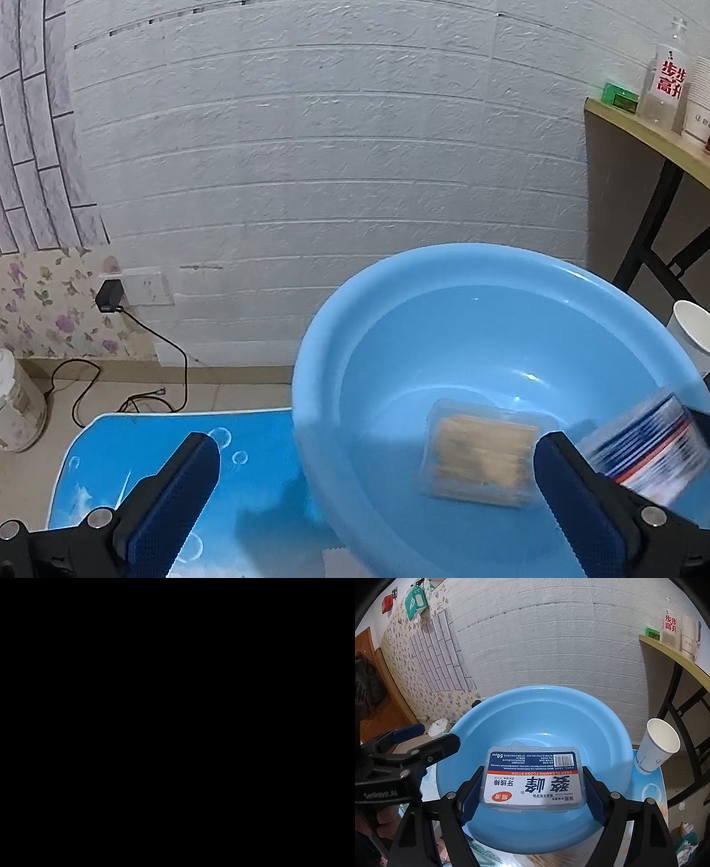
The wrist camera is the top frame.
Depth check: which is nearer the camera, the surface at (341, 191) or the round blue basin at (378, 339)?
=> the round blue basin at (378, 339)
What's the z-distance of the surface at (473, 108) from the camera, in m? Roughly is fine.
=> 0.55 metres
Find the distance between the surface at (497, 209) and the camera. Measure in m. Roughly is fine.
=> 0.67 metres
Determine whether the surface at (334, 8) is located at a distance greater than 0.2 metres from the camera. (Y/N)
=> Y
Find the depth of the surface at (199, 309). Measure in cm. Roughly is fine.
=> 79 centimetres
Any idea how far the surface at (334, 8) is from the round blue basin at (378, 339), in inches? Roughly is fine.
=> 19 inches
